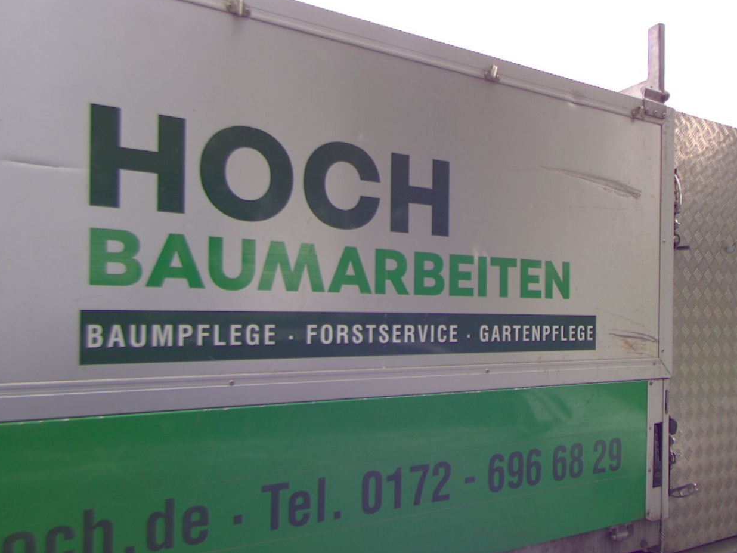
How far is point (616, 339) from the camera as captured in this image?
1763mm

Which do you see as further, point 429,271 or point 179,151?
point 429,271

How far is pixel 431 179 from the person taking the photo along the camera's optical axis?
140cm

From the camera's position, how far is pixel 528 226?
1623 millimetres

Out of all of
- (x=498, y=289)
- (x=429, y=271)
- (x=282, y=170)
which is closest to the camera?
(x=282, y=170)

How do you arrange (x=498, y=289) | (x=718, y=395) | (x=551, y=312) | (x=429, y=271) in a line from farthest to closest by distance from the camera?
(x=718, y=395)
(x=551, y=312)
(x=498, y=289)
(x=429, y=271)

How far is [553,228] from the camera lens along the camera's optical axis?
1.68 meters

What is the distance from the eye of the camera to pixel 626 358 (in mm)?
1870

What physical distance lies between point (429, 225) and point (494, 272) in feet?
0.72

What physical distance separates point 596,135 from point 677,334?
2.43 ft

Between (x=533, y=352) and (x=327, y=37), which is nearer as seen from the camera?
(x=327, y=37)

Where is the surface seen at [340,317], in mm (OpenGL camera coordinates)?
(-56, -84, -1258)

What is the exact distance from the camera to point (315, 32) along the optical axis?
49.1 inches

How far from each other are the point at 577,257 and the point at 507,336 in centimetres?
36

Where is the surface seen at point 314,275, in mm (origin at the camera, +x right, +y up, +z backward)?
(-109, 1, -1247)

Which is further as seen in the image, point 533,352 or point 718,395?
point 718,395

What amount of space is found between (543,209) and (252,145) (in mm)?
876

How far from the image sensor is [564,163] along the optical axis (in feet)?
5.51

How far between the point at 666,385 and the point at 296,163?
1.44m

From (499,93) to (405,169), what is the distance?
1.51ft

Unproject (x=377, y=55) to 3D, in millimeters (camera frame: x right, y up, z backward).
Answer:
(23, 459, -1310)

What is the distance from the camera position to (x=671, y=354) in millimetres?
1909

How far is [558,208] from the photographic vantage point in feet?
5.50
